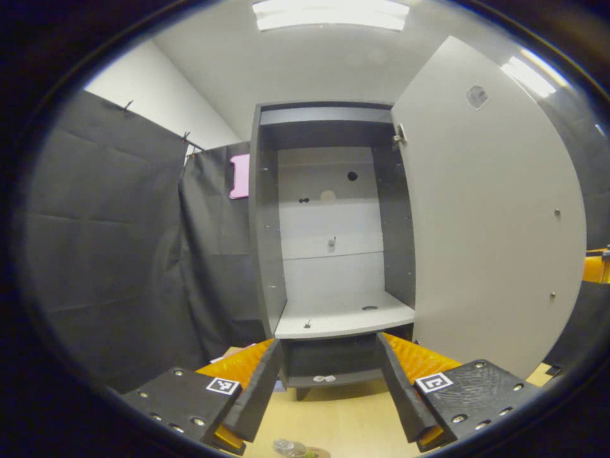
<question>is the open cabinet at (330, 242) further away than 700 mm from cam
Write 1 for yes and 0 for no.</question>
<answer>0</answer>
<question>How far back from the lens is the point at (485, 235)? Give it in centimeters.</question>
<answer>About 13.9 cm.</answer>
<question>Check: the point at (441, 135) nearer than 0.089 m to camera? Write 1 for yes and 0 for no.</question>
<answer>0</answer>
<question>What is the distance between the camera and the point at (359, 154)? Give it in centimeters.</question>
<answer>About 46.3 cm.</answer>
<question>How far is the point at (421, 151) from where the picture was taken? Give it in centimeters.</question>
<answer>About 23.2 cm.</answer>
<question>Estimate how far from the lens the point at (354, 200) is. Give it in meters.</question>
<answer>About 0.463 m.</answer>
